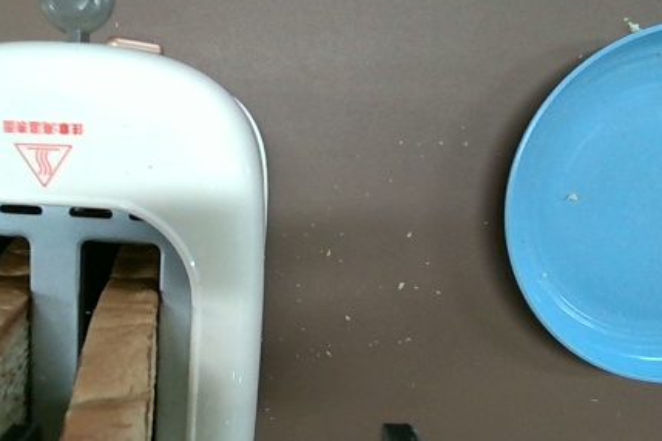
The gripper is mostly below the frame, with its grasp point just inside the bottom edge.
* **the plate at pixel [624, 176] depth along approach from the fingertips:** 17.8 cm.
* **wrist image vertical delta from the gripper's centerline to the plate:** Up 6.8 cm.
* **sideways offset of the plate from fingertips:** Right 22.1 cm.
